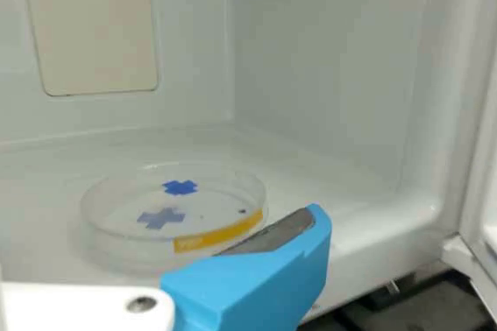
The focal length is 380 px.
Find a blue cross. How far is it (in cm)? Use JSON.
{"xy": [166, 215], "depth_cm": 24.3}
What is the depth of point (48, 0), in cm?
35.3
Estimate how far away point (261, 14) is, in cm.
38.3
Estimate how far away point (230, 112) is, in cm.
47.5
